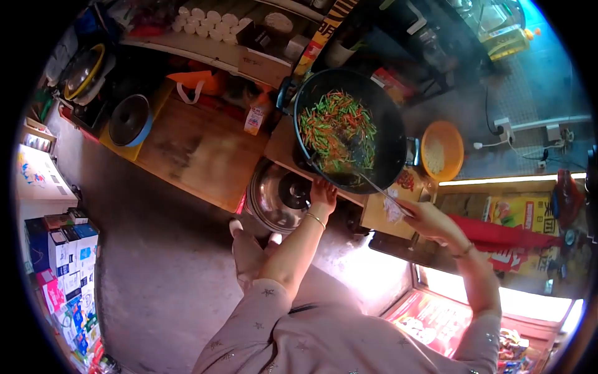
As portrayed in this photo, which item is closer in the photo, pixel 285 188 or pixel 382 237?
pixel 285 188

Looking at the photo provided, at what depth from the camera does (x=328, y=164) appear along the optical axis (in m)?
0.559

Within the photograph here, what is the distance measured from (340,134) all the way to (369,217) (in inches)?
15.68

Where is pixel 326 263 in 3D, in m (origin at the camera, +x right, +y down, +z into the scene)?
(0.134, 0.555, 1.482)

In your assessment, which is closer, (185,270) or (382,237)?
(185,270)

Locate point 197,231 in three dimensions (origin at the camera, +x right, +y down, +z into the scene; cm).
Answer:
(-77.4, 25.2, 114.4)

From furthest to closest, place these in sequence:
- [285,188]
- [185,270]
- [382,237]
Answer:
1. [382,237]
2. [185,270]
3. [285,188]

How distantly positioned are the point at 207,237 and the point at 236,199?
626 millimetres

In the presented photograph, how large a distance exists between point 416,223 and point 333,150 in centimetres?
33.6

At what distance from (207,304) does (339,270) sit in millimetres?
1132

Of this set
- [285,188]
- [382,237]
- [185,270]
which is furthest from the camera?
[382,237]

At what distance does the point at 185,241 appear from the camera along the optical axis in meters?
1.122

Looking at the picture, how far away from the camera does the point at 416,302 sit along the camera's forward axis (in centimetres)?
158.7

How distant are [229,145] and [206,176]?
0.523 feet

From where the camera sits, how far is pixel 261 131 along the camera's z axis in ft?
2.580

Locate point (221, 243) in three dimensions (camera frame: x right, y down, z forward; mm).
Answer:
(-608, 335, 1198)

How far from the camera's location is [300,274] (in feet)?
1.160

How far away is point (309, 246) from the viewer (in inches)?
15.67

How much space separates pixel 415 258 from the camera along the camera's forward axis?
39.73 inches

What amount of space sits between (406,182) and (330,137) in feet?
1.461

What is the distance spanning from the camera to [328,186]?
0.607 m

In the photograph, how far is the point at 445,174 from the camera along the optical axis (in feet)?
2.788

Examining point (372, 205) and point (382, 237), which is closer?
point (372, 205)
